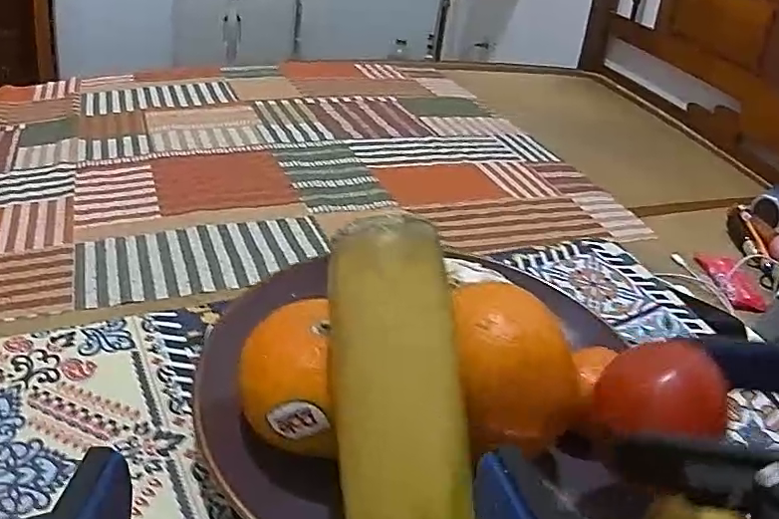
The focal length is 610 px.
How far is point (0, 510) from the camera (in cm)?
20.2
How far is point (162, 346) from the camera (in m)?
0.284
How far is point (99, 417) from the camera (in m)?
0.245
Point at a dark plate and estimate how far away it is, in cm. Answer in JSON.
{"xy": [285, 494], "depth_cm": 20.4}
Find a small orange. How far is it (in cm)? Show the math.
Location: (285, 387)
Endpoints: (281, 307), (289, 452)
Size in the image = √((289 − 281)² + (452 − 307)²) = 145 px
Actual size ≈ 5.1 cm
Distance = focal length × actual size ÷ size in the image = 610 × 5.1 ÷ 145 = 21.5 cm
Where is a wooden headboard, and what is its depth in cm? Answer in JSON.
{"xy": [739, 18], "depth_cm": 104.5}
